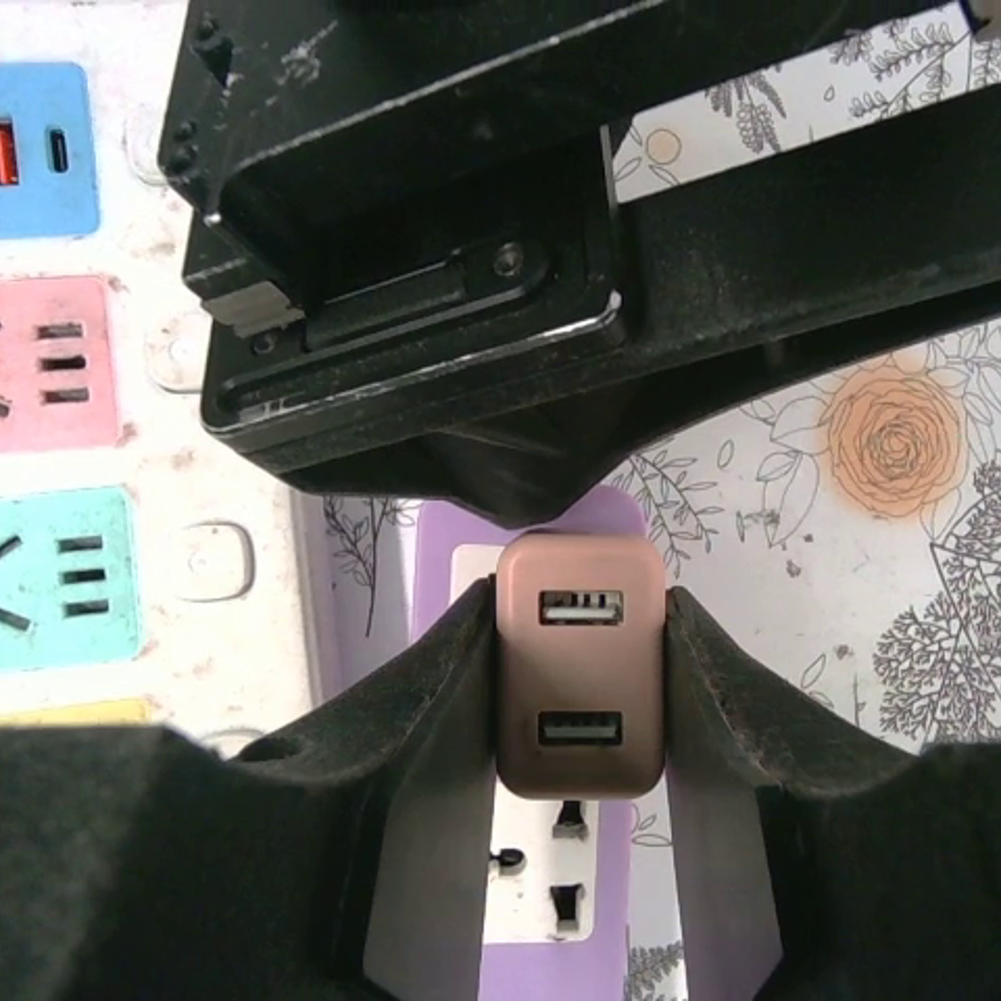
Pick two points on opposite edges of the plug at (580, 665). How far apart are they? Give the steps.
Actual size ≈ 3.9 cm
Endpoints: (580, 534), (580, 797)
Apparent size = 797 - 534 = 263 px
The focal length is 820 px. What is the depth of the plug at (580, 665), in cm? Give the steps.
Depth = focal length * actual size / apparent size = 820 * 3.9 / 263 = 12.2 cm
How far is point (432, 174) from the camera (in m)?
0.080
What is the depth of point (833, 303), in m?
0.080
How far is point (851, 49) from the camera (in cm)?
22.0
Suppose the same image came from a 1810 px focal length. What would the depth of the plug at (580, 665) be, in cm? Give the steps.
Depth = focal length * actual size / apparent size = 1810 * 3.9 / 263 = 26.8 cm
